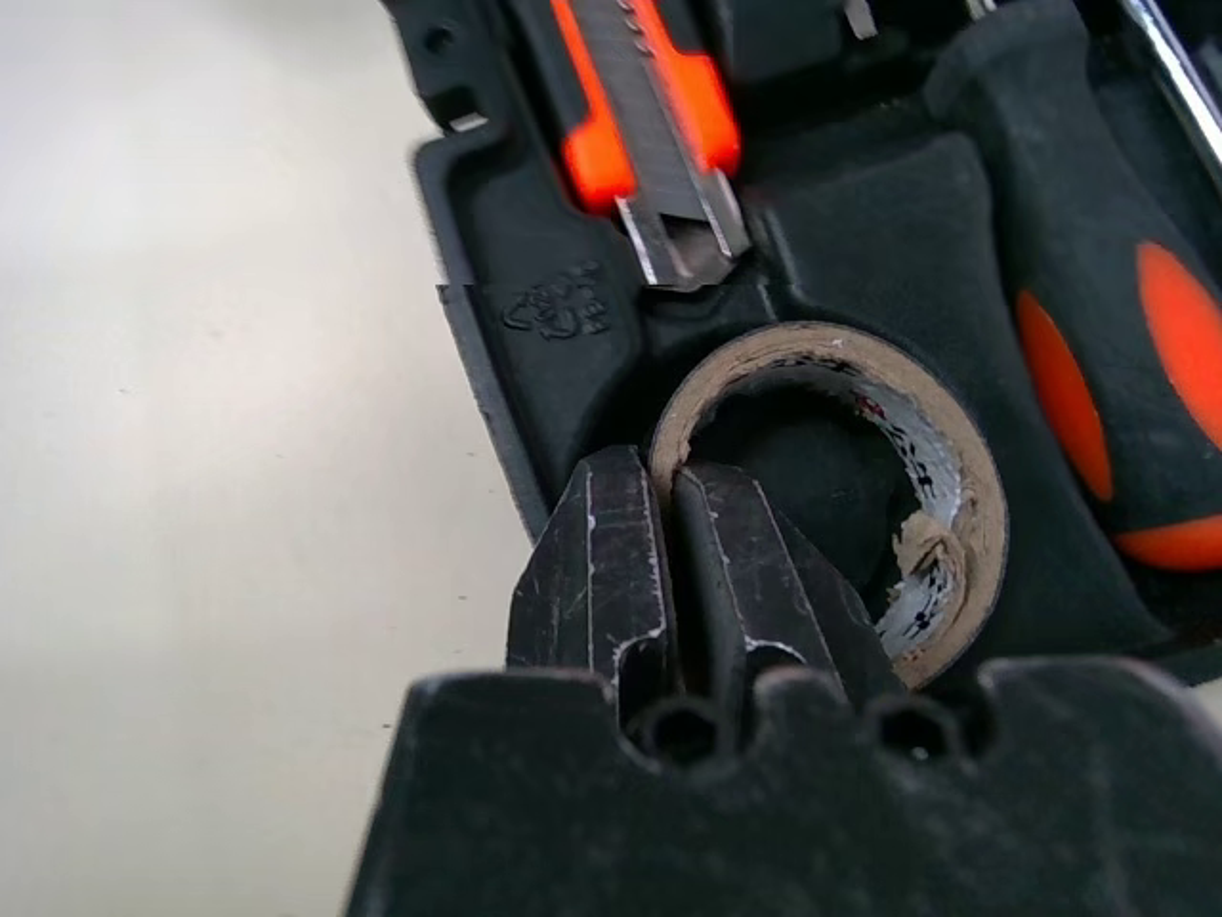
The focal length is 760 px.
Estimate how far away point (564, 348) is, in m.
0.106
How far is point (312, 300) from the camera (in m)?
0.139
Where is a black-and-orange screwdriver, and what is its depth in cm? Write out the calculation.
Pixel: (652, 148)
Opposite edges: (564, 159), (728, 101)
Apparent size = √((728 − 564)² + (159 − 101)²) = 174 px
Physical size ≈ 2.7 cm
Depth = focal length × physical size / apparent size = 760 × 2.7 / 174 = 11.8 cm
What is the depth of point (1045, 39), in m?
0.112
